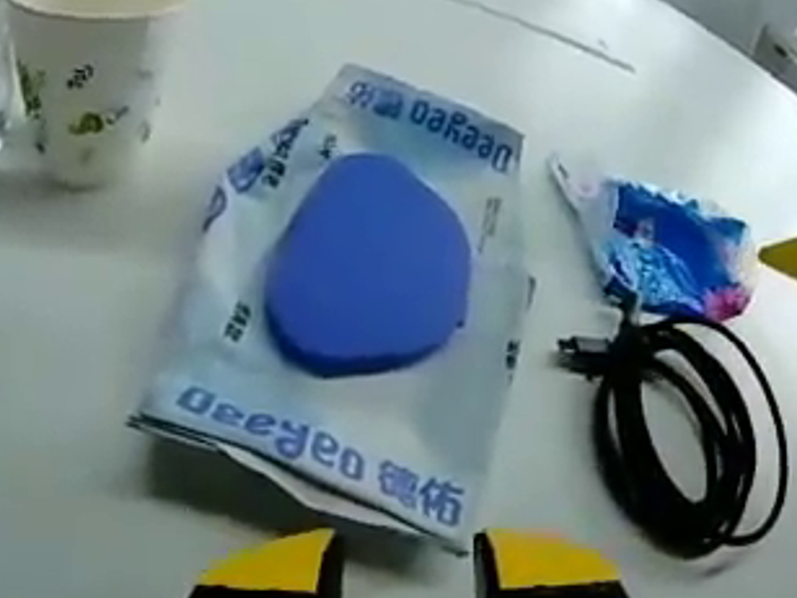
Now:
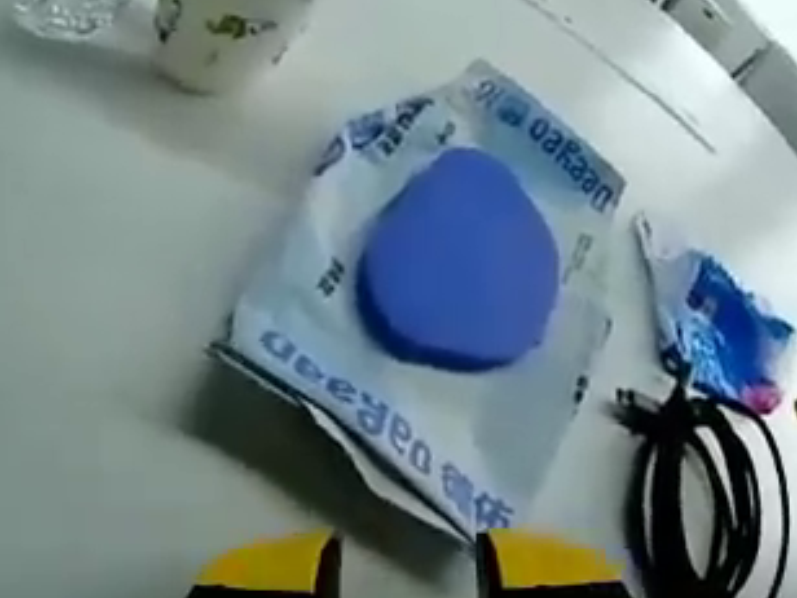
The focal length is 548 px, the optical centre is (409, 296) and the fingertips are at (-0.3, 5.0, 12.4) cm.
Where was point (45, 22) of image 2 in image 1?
out of view
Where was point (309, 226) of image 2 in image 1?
[207, 281]
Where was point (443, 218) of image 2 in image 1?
[339, 230]
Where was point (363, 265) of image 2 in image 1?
[268, 300]
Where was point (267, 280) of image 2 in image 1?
[176, 344]
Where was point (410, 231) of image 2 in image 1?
[307, 254]
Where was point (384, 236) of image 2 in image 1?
[283, 267]
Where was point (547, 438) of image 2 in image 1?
[486, 411]
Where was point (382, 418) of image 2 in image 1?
[303, 439]
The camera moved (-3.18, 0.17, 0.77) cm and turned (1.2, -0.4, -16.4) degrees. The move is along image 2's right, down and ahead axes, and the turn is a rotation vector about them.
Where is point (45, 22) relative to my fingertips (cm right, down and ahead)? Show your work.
Match in image 1: out of view, so can't triangulate
Depth ≈ 15.1 cm
Right of the camera ≈ -13.5 cm
Down from the camera ≈ -10.2 cm
Offset = (right, down, depth) - fingertips = (-13.5, -10.2, 15.1) - (-0.3, 5.0, 12.4) = (-13.2, -15.2, 2.7) cm
If I closed now, would that point be between the fingertips? no
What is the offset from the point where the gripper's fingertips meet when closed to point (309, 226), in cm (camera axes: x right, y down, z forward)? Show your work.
Match in image 1: (207, 281)
Lens distortion: too large to triangulate
Depth ≈ 16.8 cm
Right of the camera = (x - centre x) × depth / focal length = (309 - 409) × 16.8 / 548 = -3.1 cm
Down from the camera = (y - centre y) × depth / focal length = (226 - 296) × 16.8 / 548 = -2.1 cm
Offset = (right, down, depth) - fingertips = (-3.1, -2.1, 16.8) - (-0.3, 5.0, 12.4) = (-2.8, -7.1, 4.4) cm
If I closed now, would that point be between the fingertips? no
